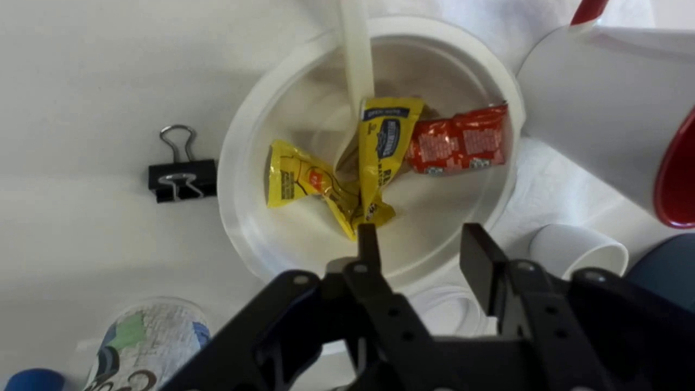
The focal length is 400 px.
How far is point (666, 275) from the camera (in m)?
0.366
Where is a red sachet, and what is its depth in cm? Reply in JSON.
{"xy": [459, 142], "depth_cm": 20.7}
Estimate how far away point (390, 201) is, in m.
0.258
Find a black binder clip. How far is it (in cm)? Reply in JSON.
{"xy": [182, 180], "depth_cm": 20.7}
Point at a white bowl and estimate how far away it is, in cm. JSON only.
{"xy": [234, 184], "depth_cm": 16.7}
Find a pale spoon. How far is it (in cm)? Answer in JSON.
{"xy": [357, 60], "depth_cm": 15.9}
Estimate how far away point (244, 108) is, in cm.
15.5
